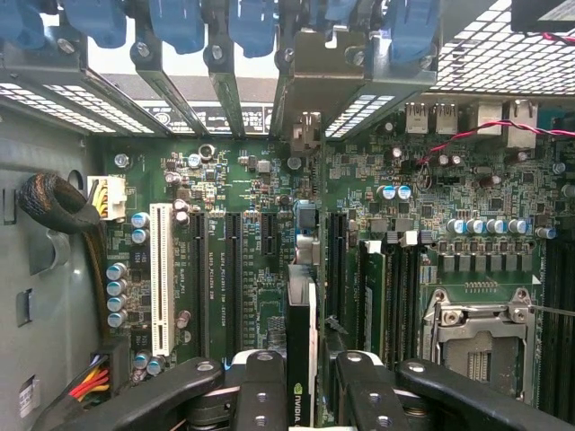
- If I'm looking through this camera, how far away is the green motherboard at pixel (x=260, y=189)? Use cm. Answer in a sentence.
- Looking through the camera, the green motherboard at pixel (x=260, y=189) is about 21.1 centimetres away.
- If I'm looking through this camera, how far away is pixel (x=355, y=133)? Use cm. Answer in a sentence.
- Looking through the camera, pixel (x=355, y=133) is about 18.9 centimetres away.
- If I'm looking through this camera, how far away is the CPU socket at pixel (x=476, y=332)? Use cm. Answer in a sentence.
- Looking through the camera, the CPU socket at pixel (x=476, y=332) is about 22.2 centimetres away.
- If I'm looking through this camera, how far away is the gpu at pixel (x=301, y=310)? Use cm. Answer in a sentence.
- Looking through the camera, the gpu at pixel (x=301, y=310) is about 12.7 centimetres away.
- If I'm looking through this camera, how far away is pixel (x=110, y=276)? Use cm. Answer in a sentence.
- Looking through the camera, pixel (x=110, y=276) is about 20.1 centimetres away.
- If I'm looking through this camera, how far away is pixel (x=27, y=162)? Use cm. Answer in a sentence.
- Looking through the camera, pixel (x=27, y=162) is about 14.7 centimetres away.
